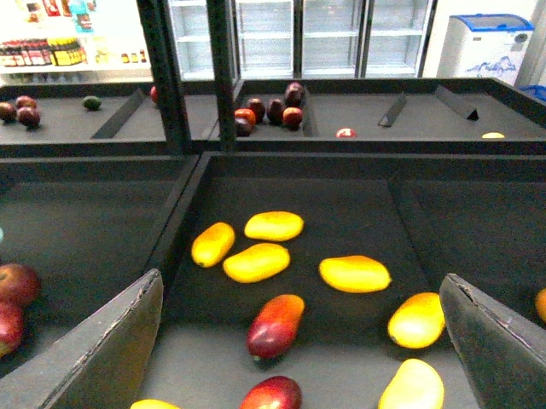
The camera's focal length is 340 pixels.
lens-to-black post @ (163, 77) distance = 82.4 cm
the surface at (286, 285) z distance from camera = 62.8 cm
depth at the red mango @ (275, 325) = 50.6 cm
